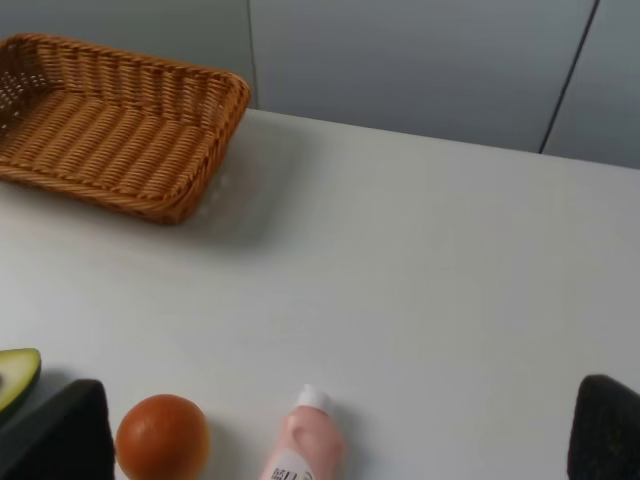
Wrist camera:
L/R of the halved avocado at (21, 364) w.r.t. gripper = left
